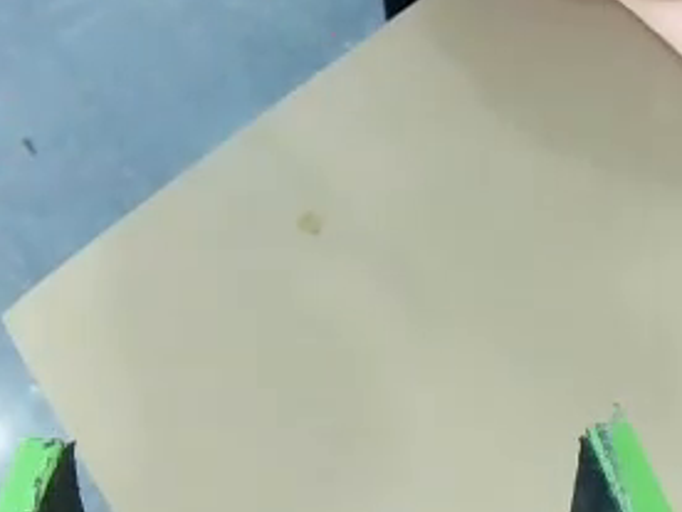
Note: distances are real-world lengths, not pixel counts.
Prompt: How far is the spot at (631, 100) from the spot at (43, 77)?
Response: Straight line: 142.6 centimetres.

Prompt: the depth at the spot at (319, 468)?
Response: That's 66.0 centimetres.

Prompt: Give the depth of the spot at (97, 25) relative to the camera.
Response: The camera is 180.2 centimetres from the spot at (97, 25).

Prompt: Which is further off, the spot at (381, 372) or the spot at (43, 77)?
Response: The spot at (43, 77) is further.

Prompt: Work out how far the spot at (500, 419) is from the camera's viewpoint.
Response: Depth: 64.8 centimetres.

